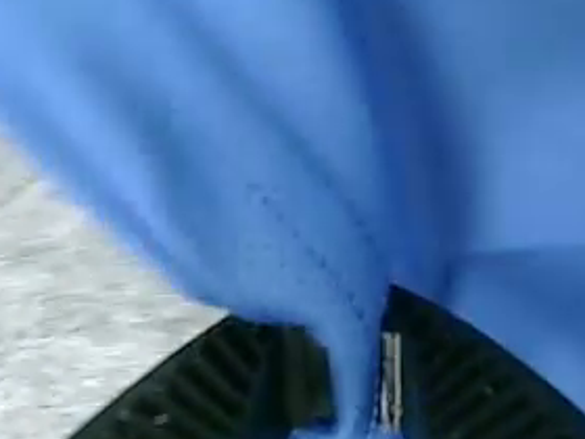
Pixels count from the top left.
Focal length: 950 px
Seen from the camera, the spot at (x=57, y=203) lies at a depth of 18 cm.
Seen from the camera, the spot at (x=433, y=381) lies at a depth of 10 cm.
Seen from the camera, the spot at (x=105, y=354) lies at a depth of 20 cm.
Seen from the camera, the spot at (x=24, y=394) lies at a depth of 21 cm.
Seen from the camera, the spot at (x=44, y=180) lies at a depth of 17 cm.
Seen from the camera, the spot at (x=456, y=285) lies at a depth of 17 cm.
